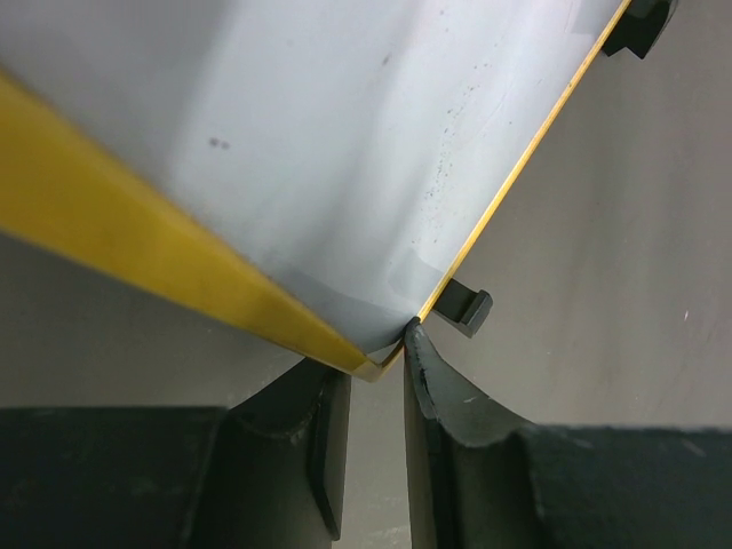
Of the surface at (581, 311) and the surface at (126, 318), the one farther from the camera is the surface at (581, 311).
Seen from the camera, the surface at (714, 272) lies at a depth of 31.3 cm.
From where the picture was taken, the surface at (558, 144) is about 20.3 cm away.
The range from the camera to the surface at (396, 71) is 8.9 cm.
From the look of it, the surface at (644, 22) is 17.7 cm from the camera.
In camera coordinates, the surface at (188, 359) has a depth of 13.7 cm.
